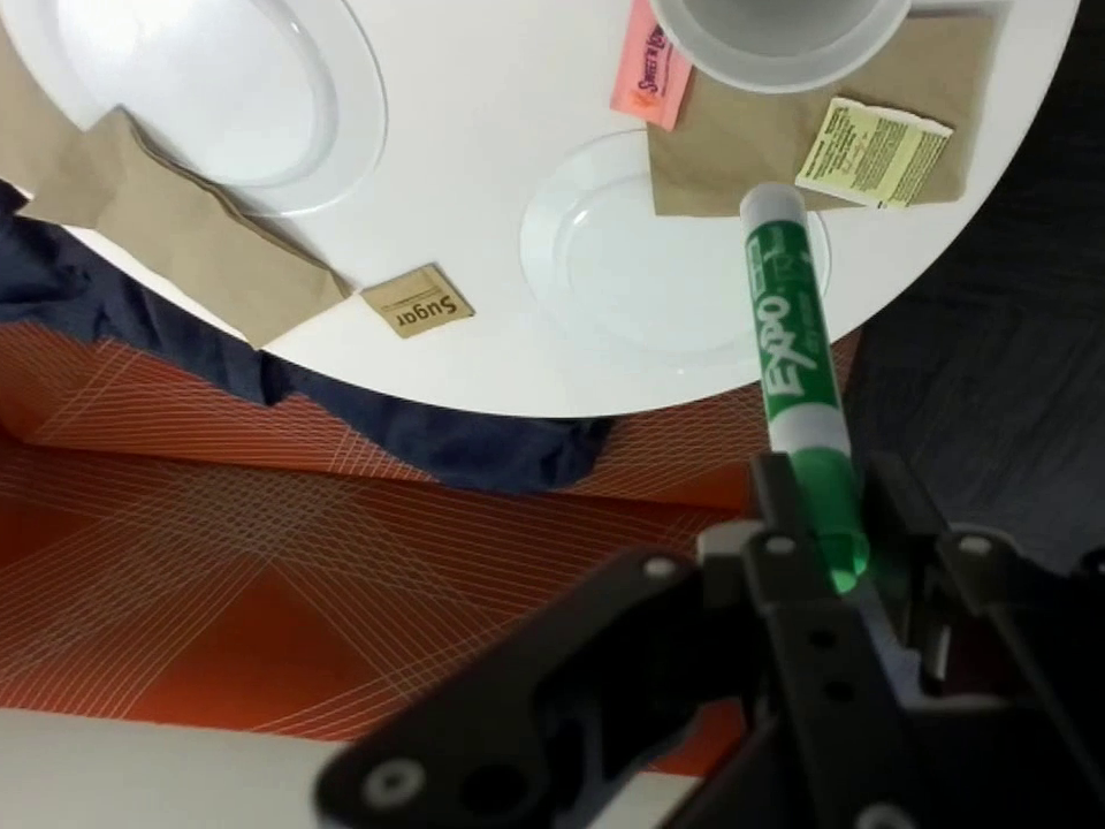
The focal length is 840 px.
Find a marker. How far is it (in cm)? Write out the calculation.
Position in the image: (790, 322)
Endpoints: (763, 397), (835, 383)
Apparent size = √((835 - 763)² + (397 - 383)²) = 73 px
True size ≈ 1.6 cm
Depth = focal length · true size / apparent size = 840 · 1.6 / 73 = 18.4 cm
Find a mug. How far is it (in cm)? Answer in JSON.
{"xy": [787, 70], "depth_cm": 30.3}
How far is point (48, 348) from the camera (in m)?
1.04
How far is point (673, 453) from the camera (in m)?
1.08
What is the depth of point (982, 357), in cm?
161.9
